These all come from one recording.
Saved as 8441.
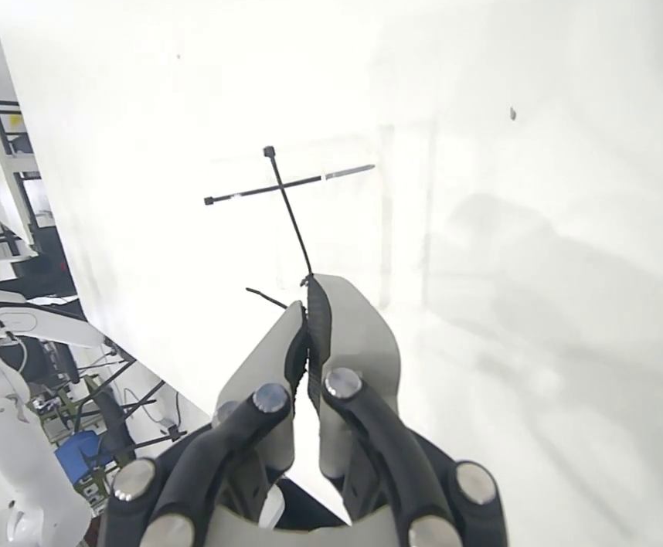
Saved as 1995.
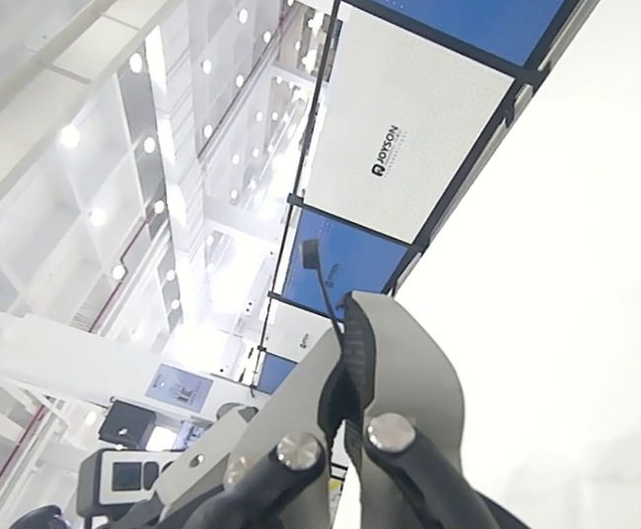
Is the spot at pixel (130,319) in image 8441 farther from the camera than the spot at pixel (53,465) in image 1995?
no
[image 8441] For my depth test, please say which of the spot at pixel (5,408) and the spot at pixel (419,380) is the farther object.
spot at pixel (5,408)
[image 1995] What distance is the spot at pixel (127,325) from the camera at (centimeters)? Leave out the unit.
866.8
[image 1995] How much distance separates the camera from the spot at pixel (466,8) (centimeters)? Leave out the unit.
221.1
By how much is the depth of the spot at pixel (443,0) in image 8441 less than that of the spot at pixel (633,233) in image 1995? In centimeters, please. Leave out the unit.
6.6
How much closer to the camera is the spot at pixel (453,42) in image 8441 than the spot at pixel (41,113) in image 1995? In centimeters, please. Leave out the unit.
688.7
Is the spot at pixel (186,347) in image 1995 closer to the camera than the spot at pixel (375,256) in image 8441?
no
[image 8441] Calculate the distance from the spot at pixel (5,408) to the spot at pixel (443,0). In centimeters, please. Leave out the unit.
72.6
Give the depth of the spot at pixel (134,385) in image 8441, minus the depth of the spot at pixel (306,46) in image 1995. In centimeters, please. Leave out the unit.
-673.6
